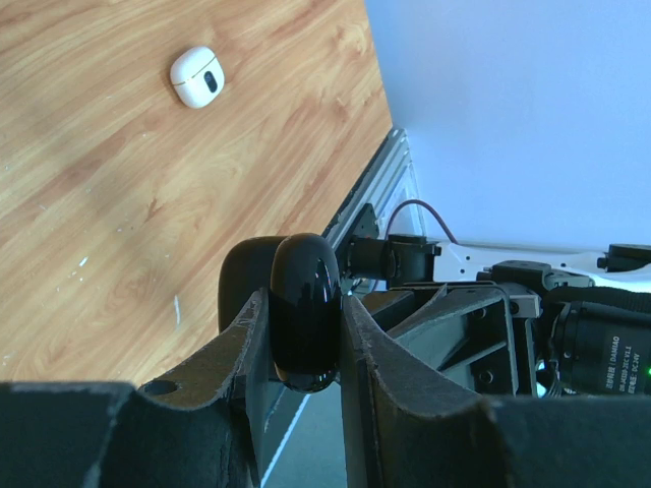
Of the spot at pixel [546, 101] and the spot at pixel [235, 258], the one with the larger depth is the spot at pixel [546, 101].
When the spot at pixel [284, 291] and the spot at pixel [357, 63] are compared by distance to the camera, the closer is the spot at pixel [284, 291].
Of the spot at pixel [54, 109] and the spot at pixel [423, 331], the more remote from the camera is the spot at pixel [54, 109].
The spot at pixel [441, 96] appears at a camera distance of 780 mm.
